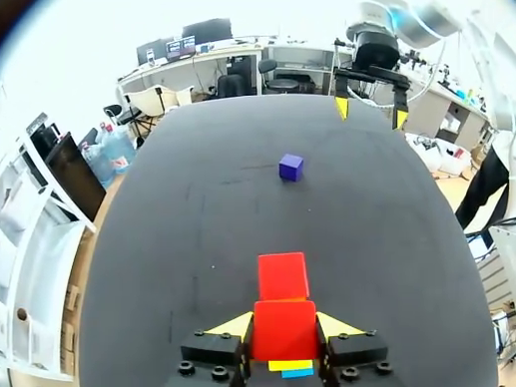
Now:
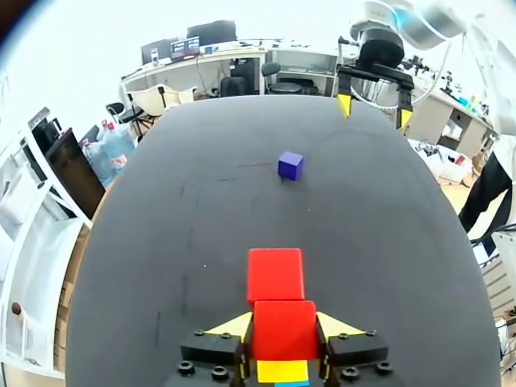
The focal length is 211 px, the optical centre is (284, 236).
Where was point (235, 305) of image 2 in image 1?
[242, 303]
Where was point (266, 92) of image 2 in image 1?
[264, 89]
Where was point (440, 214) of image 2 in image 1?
[437, 213]
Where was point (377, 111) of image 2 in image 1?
[374, 109]
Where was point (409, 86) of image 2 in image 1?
[405, 86]
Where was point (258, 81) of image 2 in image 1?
[255, 78]
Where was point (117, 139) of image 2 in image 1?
[116, 140]
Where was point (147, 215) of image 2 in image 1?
[153, 219]
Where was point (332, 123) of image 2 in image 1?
[331, 123]
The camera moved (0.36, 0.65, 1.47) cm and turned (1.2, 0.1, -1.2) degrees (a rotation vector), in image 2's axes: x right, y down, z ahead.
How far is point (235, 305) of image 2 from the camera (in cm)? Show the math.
Same point in image 1: (242, 303)
Lens distortion: small
Without the rotation = (242, 303) rotated by (-1.2, -0.1, 1.2) degrees = (240, 307)
Disparity in x = 240 − 235 = 5 px, too small to triangulate
Depth ≈ 21.6 cm
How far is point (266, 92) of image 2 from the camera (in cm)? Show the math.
Same point in image 1: (264, 89)
Lens distortion: too large to triangulate
Depth ≈ 185.4 cm
